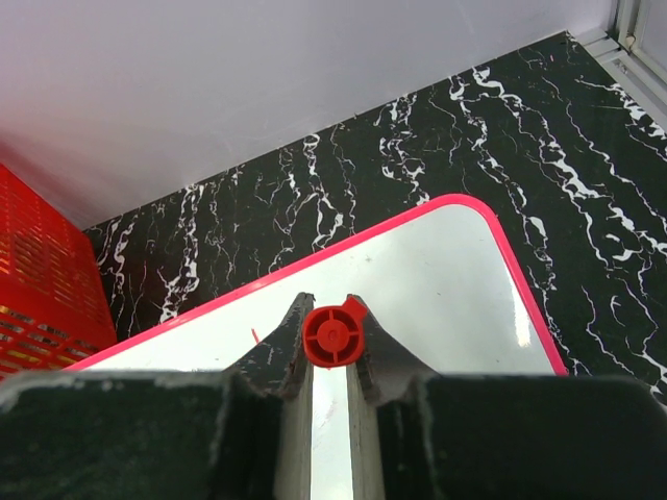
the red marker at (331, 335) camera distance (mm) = 99
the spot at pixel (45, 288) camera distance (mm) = 459
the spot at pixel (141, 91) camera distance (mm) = 531
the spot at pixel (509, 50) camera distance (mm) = 553
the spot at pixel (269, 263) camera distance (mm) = 516
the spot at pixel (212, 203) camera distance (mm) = 626
